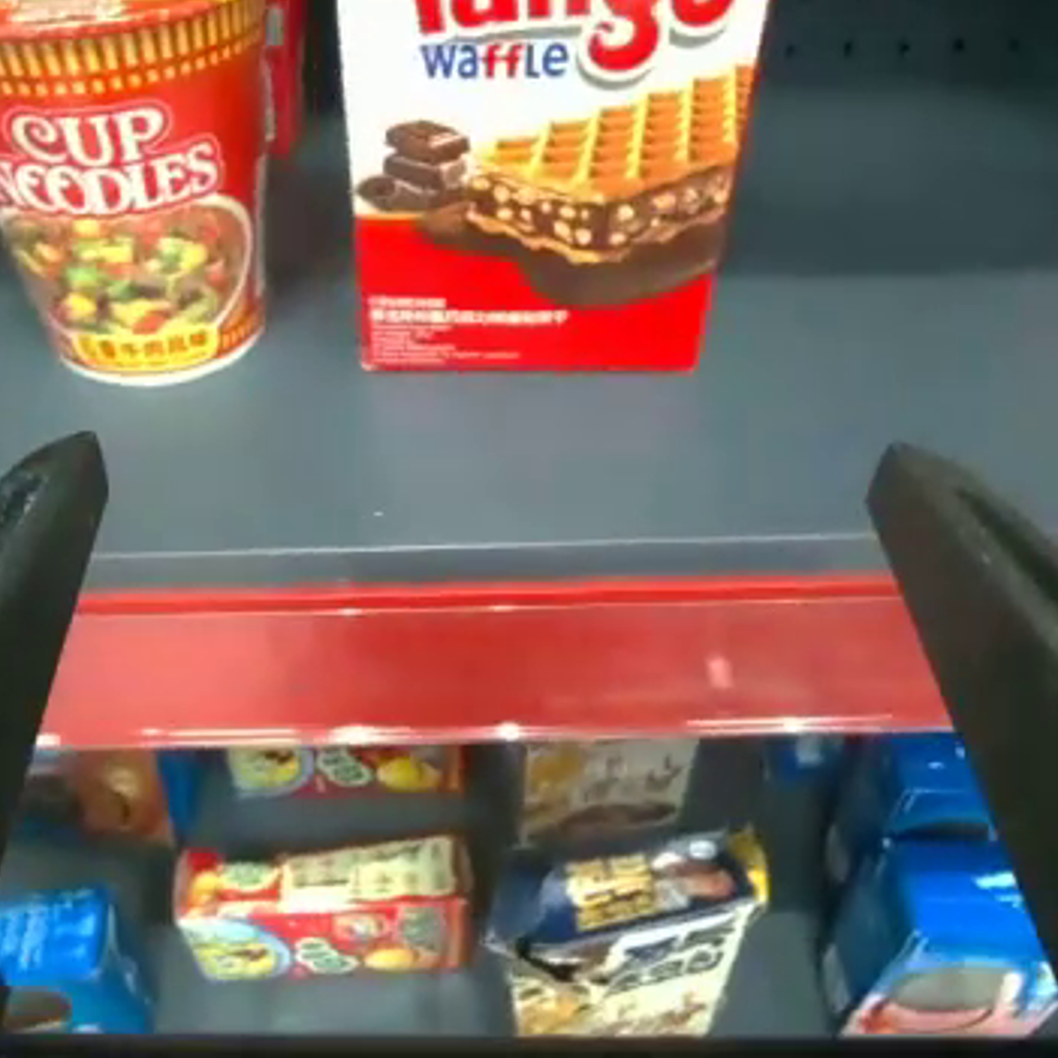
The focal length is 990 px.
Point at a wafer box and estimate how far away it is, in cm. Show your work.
Position in the image: (559, 170)
Endpoints: (351, 173), (733, 173)
Size in pixels = 733 - 351 = 382 px
Actual size ≈ 9.4 cm
Distance from the camera = focal length · actual size / size in pixels = 990 · 9.4 / 382 = 24.4 cm
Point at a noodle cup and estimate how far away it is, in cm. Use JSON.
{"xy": [97, 170], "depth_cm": 23.0}
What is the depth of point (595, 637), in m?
0.234
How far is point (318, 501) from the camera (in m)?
0.243
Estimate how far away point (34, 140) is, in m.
0.224
